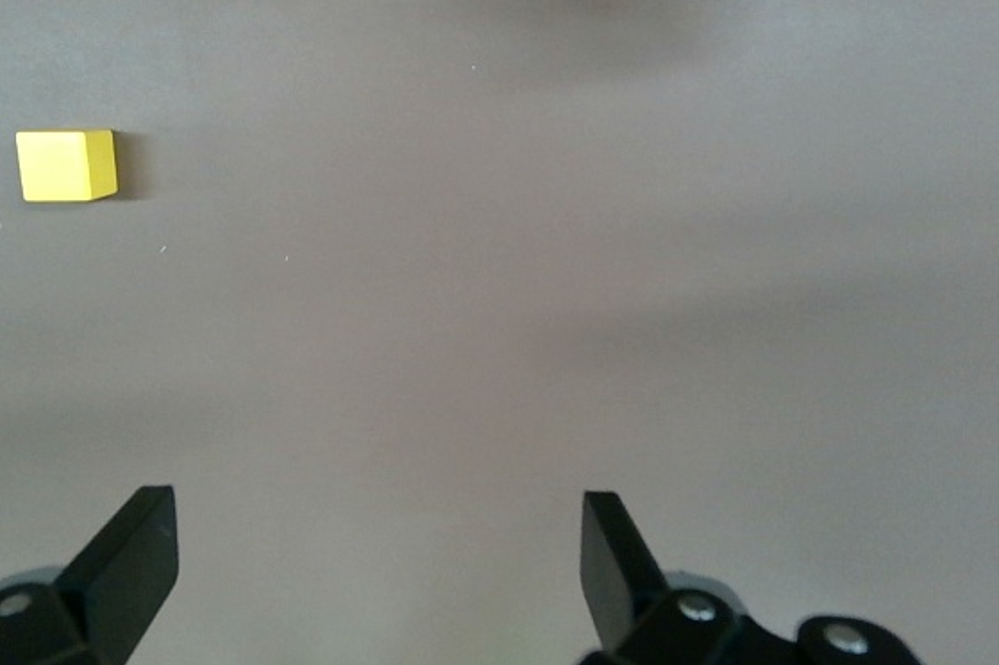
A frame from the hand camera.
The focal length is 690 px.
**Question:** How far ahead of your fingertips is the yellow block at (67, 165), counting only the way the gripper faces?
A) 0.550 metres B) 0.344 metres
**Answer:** B)

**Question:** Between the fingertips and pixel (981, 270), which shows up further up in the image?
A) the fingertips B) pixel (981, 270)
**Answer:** B)

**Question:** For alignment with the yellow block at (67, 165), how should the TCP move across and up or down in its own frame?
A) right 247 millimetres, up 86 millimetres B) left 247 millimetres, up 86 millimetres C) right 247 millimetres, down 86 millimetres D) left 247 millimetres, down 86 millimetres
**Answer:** B)

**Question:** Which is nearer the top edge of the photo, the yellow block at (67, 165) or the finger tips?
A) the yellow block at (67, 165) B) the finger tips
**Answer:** A)

